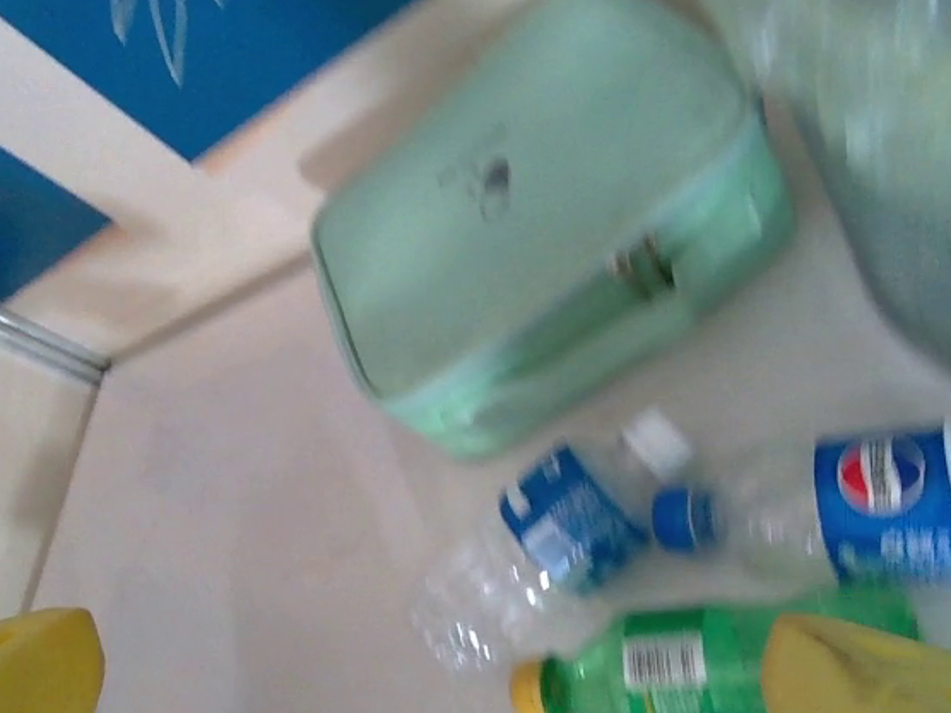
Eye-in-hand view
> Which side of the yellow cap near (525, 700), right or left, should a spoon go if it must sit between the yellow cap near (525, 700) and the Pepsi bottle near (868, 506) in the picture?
right
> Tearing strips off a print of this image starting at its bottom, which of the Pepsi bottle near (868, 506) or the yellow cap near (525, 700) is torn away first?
the yellow cap
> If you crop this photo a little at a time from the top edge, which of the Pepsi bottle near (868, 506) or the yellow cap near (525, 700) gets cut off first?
the Pepsi bottle
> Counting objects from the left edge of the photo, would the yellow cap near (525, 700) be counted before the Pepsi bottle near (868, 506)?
yes
